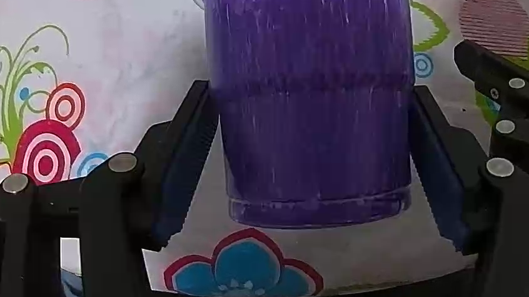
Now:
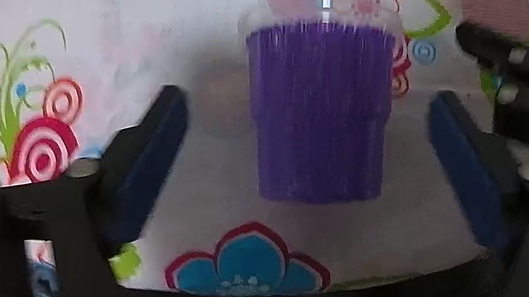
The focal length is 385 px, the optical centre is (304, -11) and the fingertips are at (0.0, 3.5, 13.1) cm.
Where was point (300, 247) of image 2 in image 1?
[294, 253]
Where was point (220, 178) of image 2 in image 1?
[219, 185]
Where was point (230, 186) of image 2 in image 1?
[228, 193]
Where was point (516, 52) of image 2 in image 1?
[517, 80]
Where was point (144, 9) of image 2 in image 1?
[146, 15]
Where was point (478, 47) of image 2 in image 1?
[477, 69]
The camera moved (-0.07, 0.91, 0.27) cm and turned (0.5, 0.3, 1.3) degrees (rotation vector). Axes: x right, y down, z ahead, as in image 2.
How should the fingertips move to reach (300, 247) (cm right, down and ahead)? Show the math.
In image 1: (294, 253)
Lens distortion: too large to triangulate
Estimated depth: about 15.6 cm
Right of the camera: about -0.2 cm
Down from the camera: about 12.5 cm
Offset = (right, down, depth) - fingertips = (-0.2, 12.5, 15.6) - (0.0, 3.5, 13.1) = (-0.2, 9.0, 2.5) cm
Between the fingers? no
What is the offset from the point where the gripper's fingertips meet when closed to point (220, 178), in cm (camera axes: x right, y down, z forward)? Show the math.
In image 1: (219, 185)
Lens distortion: too large to triangulate
Estimated depth: about 17.5 cm
Right of the camera: about -4.3 cm
Down from the camera: about 9.6 cm
Offset = (right, down, depth) - fingertips = (-4.3, 9.6, 17.5) - (0.0, 3.5, 13.1) = (-4.3, 6.1, 4.4) cm
Between the fingers? no
